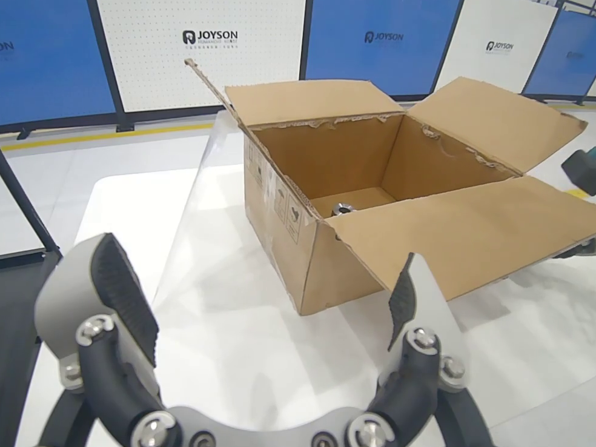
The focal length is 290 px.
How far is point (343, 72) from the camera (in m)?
2.505
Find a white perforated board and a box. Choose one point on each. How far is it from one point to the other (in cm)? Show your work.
White perforated board: at (148, 1), depth ≈ 184.4 cm
Box: at (433, 178), depth ≈ 48.9 cm
Difference in the image plane ≈ 183.5 cm
Depth difference = 184.4 − 48.9 = 135.5 cm
Straight-line distance = √(difference in the image plane² + depth difference²) = √(183.5² + 135.5²) = 228.1 cm
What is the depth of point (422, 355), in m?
0.077
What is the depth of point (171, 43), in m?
2.043
